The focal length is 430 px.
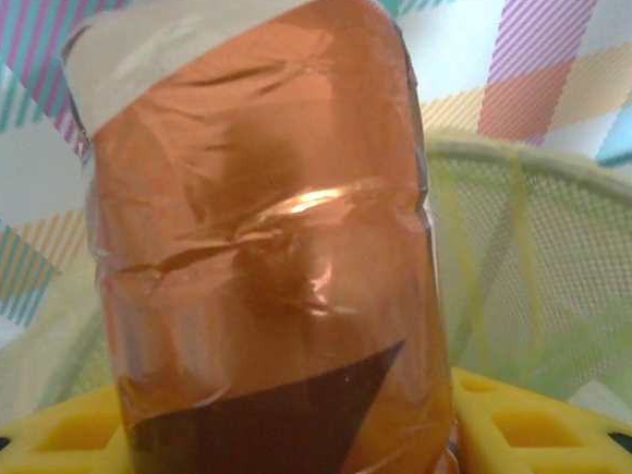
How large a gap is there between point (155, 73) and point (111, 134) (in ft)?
0.04

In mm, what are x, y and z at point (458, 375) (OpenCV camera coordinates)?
(28, 27, 85)

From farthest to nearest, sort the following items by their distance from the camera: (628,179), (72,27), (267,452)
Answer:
(72,27), (628,179), (267,452)

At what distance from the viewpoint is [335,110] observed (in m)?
0.06

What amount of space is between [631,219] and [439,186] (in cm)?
7.5

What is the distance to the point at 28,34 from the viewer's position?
0.25m

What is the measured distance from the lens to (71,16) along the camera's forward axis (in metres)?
0.25

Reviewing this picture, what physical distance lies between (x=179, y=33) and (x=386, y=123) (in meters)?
0.03

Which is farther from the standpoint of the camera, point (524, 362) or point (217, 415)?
point (524, 362)

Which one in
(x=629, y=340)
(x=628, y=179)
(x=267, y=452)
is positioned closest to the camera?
(x=267, y=452)

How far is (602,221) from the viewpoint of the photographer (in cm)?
17.7

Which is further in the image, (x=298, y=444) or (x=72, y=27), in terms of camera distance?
(x=72, y=27)

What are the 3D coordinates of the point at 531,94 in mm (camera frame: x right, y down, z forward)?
(207, -138, 413)

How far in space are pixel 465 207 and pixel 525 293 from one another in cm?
6.5

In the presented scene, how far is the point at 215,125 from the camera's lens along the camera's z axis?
0.06 metres

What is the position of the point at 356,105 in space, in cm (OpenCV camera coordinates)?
(0.6, -2.0, 6.4)

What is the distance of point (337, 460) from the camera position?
0.06 meters

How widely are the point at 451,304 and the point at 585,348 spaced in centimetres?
7.5

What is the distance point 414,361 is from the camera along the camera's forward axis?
6.1cm

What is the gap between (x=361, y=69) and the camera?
0.215ft

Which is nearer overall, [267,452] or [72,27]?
[267,452]

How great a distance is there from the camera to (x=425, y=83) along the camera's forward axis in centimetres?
36.6

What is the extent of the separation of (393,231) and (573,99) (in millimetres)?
470
